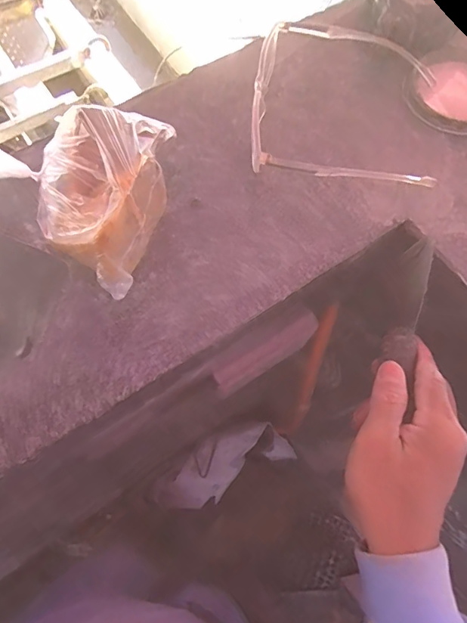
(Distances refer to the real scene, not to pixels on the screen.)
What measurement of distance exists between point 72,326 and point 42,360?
0.096 feet

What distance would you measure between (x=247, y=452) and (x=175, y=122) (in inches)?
38.46

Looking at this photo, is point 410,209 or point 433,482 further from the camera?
point 410,209

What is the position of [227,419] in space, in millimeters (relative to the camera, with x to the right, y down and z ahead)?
(-19, 311, 1241)

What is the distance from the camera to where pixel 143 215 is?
11.01 inches

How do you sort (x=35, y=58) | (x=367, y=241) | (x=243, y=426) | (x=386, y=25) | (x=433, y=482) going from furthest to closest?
1. (x=35, y=58)
2. (x=243, y=426)
3. (x=386, y=25)
4. (x=367, y=241)
5. (x=433, y=482)

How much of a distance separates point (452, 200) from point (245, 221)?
168 millimetres

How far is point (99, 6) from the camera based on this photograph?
230.1cm

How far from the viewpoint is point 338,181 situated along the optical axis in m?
0.348

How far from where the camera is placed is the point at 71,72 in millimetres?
1595

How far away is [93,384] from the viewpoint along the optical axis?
0.926ft

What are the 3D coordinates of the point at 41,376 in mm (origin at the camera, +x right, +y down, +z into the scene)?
(-126, 43, 283)

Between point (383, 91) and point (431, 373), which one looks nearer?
point (431, 373)

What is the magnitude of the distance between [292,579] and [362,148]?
49.15 inches

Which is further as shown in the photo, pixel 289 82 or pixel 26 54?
pixel 26 54

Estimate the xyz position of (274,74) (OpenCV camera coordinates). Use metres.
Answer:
(0.037, -0.214, 0.388)

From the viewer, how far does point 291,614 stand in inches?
46.74

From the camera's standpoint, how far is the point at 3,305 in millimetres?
171

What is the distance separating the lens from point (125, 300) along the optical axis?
0.992 ft

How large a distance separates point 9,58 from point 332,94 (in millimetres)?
1715

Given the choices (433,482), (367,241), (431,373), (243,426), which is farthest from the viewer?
(243,426)

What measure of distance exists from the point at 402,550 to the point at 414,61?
1.291 ft

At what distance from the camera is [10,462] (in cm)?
26.3
